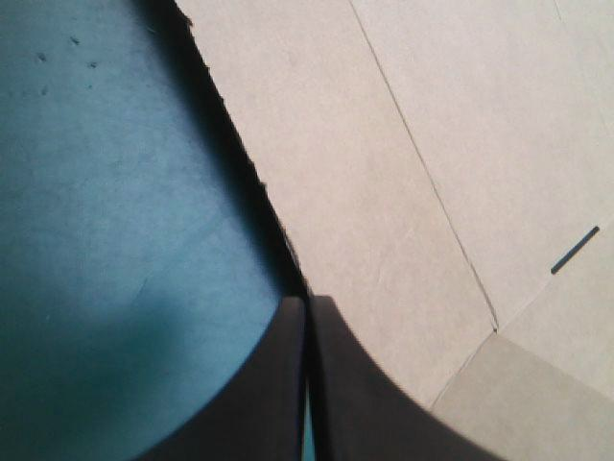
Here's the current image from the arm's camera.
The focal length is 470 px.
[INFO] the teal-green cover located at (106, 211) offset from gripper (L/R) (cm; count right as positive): -8
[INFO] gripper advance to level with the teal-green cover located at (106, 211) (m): 0.07
